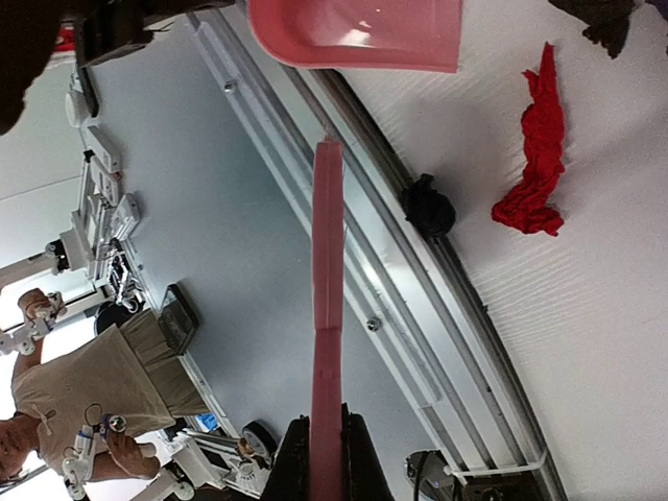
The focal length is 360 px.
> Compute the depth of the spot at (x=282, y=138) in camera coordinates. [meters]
0.281
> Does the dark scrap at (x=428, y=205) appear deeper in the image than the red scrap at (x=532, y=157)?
yes
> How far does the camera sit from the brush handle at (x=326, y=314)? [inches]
4.3
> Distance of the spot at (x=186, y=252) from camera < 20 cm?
no
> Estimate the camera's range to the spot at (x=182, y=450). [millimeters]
728
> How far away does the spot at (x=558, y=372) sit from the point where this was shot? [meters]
0.204
